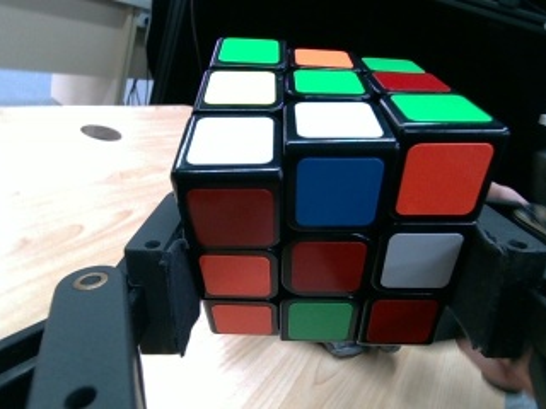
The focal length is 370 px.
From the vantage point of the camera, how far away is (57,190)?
0.339 meters

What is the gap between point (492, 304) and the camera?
0.074 meters

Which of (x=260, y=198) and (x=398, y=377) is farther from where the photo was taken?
(x=398, y=377)

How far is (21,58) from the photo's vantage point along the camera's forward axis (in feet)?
4.502

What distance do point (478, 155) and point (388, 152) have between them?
18mm

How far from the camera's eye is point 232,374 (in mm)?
237

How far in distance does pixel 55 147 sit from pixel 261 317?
39.8cm

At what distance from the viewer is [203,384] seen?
0.224 metres

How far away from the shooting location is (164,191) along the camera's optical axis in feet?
1.307

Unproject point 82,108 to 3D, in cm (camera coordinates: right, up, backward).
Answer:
(-26.4, 13.4, -51.5)

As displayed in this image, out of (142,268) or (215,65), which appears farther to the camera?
(215,65)

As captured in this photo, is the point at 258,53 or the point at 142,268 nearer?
the point at 142,268

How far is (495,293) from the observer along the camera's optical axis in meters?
0.073

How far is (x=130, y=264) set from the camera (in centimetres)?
7.4

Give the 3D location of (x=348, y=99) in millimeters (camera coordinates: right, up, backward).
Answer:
(17, 23, -81)

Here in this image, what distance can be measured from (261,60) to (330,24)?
119.1 cm

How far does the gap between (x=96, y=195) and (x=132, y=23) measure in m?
1.528

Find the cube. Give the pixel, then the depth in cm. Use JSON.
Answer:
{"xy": [333, 171], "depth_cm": 7.0}
